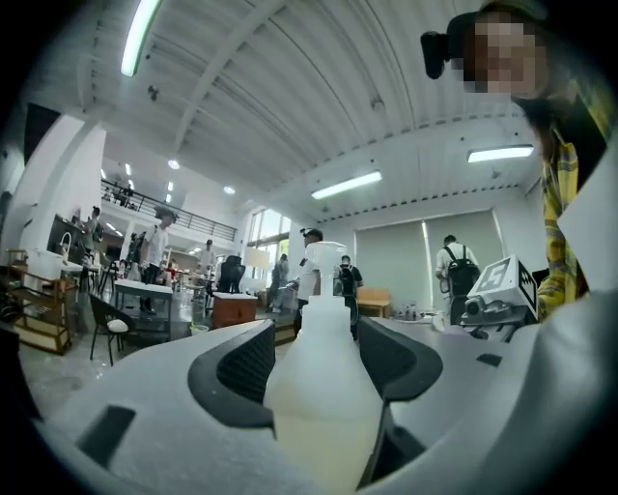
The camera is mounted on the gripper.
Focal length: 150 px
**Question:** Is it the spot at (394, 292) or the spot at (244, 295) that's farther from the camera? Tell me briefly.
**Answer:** The spot at (394, 292) is the farther one.

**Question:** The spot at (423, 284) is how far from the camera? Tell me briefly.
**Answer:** 9.3 feet or so.

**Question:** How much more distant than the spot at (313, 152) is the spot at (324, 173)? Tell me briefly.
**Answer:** Roughly 1.1 feet farther from the camera.

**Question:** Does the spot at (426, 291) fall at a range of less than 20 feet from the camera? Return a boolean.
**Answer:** true

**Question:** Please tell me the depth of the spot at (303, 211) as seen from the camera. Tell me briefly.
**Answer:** Roughly 12.8 feet from the viewpoint.

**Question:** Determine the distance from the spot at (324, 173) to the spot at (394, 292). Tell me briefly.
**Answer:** That's roughly 10.0 feet.

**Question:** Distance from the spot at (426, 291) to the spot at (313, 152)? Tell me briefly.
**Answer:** Around 11.8 feet.

